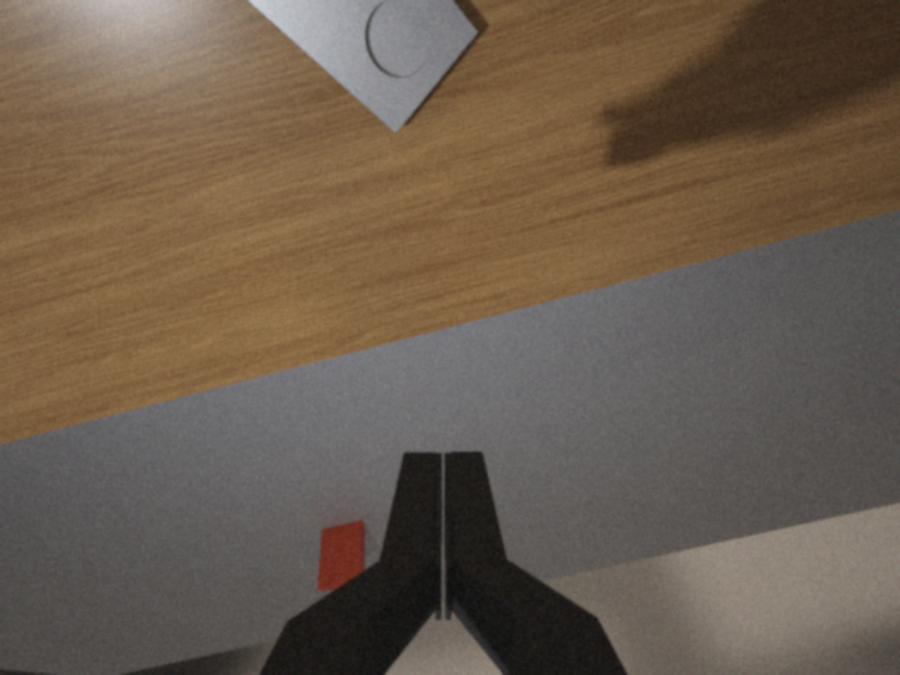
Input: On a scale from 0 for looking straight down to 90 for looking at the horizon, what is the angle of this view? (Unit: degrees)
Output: 46°
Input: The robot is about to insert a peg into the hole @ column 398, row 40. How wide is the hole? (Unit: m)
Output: 0.03 meters
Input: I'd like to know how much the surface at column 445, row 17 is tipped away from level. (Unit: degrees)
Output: 0°
